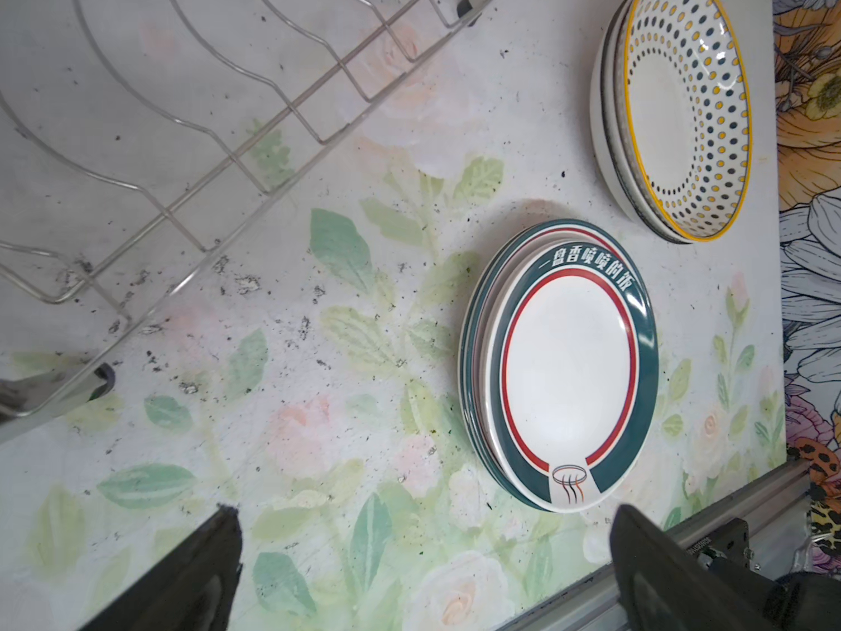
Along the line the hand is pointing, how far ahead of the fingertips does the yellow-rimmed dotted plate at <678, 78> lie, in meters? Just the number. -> 0.342
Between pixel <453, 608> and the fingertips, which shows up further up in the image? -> the fingertips
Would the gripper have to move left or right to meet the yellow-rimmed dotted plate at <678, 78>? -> right
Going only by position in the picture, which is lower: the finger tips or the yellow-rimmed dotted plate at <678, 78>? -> the finger tips
